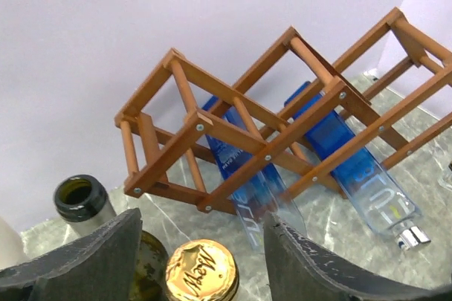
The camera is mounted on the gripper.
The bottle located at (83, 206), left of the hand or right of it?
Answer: left
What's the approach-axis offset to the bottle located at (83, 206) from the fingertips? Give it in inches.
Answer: 0.8
